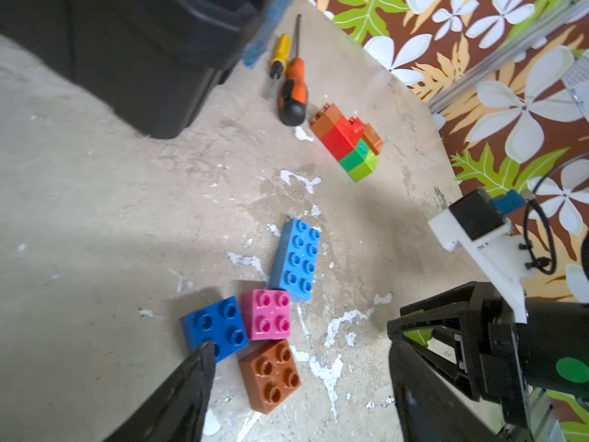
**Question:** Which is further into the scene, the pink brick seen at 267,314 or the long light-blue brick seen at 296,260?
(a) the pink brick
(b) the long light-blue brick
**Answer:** b

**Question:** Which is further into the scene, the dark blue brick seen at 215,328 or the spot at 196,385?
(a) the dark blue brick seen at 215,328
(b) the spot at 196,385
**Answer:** a

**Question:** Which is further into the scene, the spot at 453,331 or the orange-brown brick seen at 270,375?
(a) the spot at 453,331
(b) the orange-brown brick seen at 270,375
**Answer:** a

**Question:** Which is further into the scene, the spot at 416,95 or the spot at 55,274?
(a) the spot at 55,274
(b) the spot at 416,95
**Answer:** b

